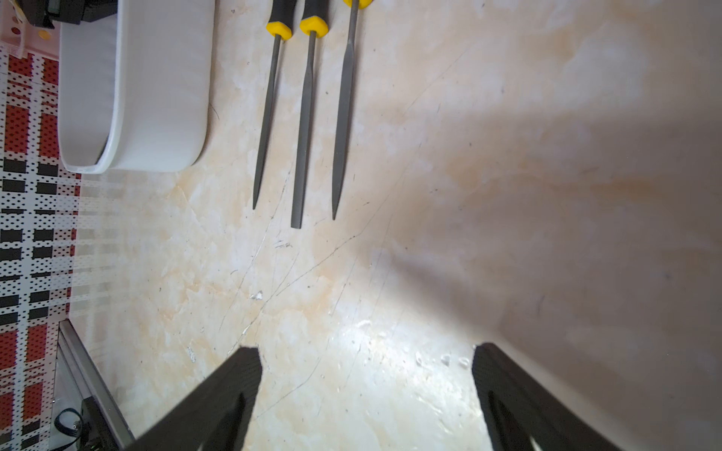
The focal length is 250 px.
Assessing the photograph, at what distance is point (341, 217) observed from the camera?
154mm

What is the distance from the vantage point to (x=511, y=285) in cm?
10.8

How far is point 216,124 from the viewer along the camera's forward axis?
0.734ft

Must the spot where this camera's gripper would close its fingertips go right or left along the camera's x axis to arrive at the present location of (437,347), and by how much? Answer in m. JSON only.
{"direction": "right", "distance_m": 0.036}

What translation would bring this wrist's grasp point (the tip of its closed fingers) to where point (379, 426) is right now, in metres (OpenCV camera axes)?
(0.009, 0.054, 0.043)

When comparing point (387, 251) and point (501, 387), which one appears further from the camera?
point (387, 251)

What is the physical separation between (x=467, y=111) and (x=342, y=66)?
83mm

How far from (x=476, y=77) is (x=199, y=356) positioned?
0.966 feet

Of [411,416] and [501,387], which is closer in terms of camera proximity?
[501,387]

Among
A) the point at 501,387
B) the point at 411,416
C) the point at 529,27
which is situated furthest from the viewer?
the point at 411,416

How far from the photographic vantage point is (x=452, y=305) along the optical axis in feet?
0.394

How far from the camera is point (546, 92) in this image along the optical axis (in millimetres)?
103

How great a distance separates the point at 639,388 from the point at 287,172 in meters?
0.195

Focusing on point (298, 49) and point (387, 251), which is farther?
point (298, 49)

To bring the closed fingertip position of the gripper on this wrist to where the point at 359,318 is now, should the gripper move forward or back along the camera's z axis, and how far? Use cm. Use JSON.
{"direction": "forward", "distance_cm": 5.1}

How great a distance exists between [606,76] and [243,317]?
0.245 meters

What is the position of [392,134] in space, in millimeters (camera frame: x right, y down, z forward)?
(16, -44, 138)

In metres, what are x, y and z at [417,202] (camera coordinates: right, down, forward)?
(0.028, -0.009, 0.130)

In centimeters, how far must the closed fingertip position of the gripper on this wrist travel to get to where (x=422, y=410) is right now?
5.7

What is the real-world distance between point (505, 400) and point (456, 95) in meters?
0.116

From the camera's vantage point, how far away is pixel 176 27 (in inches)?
7.33

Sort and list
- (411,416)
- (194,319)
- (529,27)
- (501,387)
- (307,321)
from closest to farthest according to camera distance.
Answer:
(501,387) < (529,27) < (411,416) < (307,321) < (194,319)

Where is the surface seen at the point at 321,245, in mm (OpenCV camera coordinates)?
(-27, 14, 161)

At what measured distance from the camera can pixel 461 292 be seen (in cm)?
11.8

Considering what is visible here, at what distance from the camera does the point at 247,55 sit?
0.668 ft

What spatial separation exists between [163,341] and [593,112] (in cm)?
38.4

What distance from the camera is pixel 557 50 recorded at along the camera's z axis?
10.1cm
